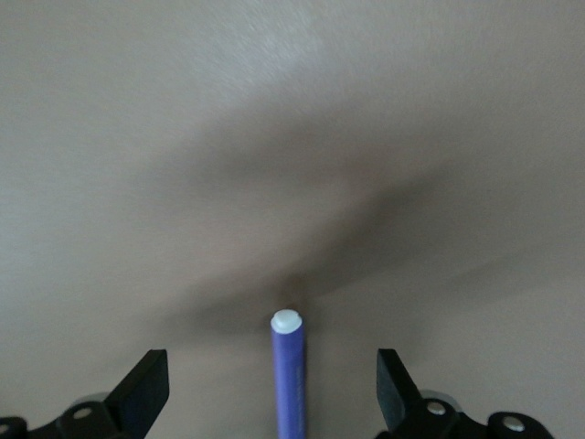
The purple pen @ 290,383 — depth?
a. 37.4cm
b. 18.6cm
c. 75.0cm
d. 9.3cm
b
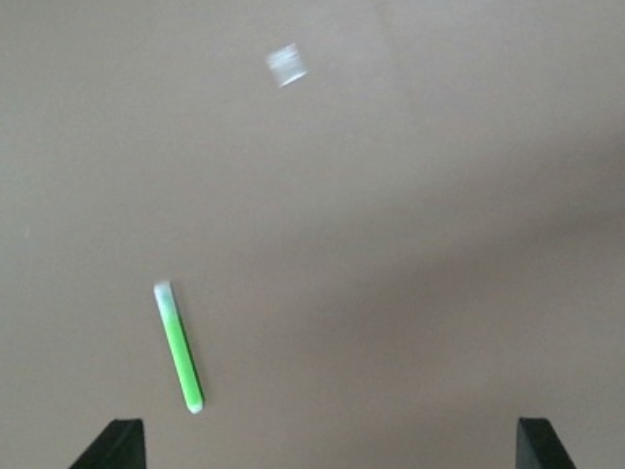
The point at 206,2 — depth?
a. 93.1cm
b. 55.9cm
b
